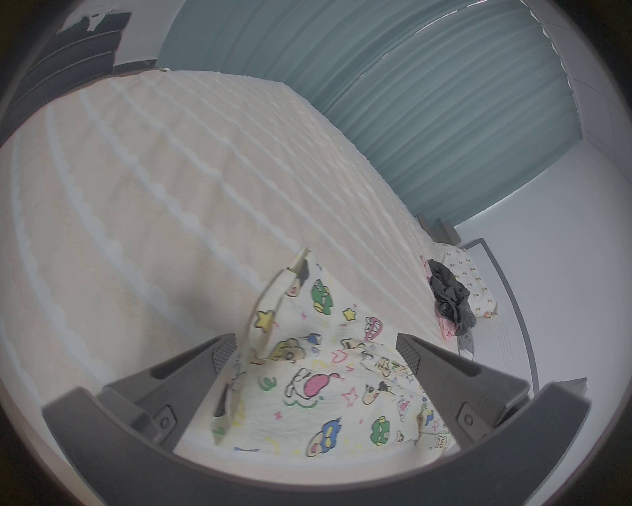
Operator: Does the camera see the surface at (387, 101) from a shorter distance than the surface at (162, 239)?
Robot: No.
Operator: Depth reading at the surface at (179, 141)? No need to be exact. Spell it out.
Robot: Seven inches.
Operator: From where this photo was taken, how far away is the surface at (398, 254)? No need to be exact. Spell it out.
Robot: Twenty-one inches.
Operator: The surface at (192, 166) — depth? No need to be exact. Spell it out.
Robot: Seven inches.
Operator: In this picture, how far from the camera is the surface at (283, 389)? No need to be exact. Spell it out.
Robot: Five inches.
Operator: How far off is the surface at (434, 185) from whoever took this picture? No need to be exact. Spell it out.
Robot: Fifty inches.
